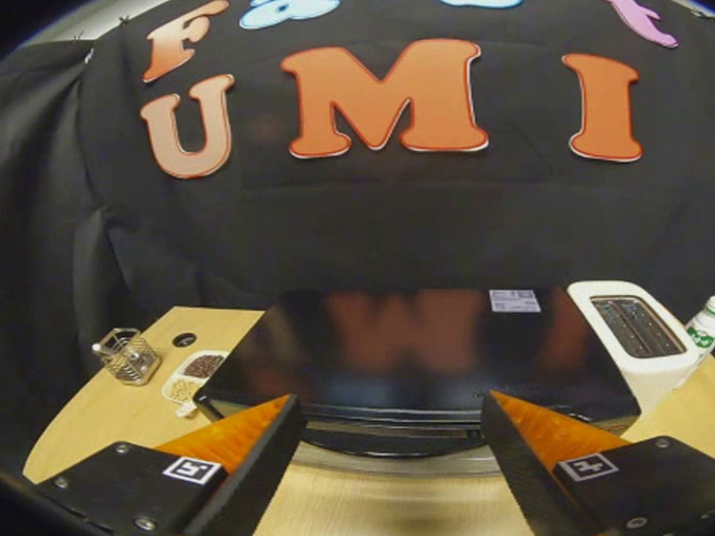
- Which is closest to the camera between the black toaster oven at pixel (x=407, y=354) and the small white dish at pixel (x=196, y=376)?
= black toaster oven
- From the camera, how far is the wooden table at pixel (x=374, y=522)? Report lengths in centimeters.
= 27.1
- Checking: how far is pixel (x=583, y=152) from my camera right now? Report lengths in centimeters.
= 44.9
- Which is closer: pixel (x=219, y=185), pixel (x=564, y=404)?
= pixel (x=564, y=404)
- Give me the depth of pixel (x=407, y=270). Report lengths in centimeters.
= 64.9
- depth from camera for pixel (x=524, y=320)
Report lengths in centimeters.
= 31.1
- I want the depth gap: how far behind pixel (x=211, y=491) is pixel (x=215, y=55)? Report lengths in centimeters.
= 41.4
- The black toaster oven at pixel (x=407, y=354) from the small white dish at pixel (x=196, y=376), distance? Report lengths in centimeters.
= 43.8
